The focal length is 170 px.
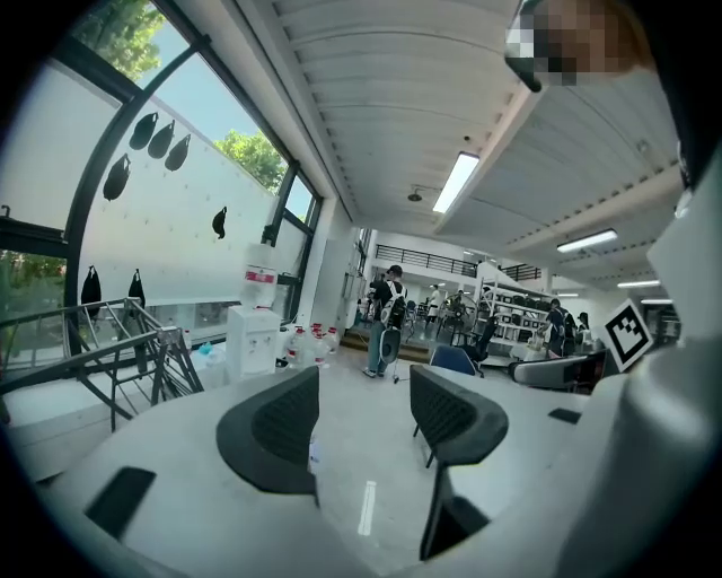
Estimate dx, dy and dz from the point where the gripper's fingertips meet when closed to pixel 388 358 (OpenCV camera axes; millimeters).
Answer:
(299, 894, 2023)

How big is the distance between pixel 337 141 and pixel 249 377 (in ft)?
8.560

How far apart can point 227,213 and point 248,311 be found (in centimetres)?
92.5

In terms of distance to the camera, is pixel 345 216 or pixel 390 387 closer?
pixel 390 387

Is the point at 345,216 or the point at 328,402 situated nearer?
the point at 328,402

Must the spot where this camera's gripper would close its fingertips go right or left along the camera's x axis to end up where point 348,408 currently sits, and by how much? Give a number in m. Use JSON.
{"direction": "left", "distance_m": 0.173}

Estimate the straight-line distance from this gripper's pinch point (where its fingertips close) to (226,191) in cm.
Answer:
178.5

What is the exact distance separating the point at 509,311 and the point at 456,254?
227.9cm

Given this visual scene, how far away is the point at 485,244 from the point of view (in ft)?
11.221

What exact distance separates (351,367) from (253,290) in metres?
1.841

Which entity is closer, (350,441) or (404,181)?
(350,441)

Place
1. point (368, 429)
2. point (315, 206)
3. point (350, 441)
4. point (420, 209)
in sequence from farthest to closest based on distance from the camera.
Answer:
point (420, 209) > point (315, 206) > point (368, 429) > point (350, 441)

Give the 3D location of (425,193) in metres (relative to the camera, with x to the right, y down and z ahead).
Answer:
(0.989, -1.522, 2.503)

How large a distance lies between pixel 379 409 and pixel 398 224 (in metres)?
3.505

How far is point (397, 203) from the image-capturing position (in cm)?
304.1

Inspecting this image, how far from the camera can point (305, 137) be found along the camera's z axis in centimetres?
142.0

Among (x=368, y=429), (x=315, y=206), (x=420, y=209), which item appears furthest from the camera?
(x=420, y=209)

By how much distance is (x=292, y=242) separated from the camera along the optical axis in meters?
2.277

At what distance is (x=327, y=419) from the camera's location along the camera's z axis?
1.213m

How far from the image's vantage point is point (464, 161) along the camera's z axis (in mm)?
1275

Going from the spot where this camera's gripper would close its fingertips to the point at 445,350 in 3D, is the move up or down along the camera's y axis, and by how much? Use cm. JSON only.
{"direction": "down", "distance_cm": 49.0}

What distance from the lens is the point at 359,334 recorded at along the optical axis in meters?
3.468

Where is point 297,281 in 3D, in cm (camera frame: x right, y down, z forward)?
(-107.1, -7.7, 257.6)

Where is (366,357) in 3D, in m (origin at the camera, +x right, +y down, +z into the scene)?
(0.014, 1.228, 2.826)

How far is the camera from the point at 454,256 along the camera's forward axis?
4.715 metres

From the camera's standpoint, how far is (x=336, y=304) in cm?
261.7

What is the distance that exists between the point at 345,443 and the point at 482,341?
109.06 inches
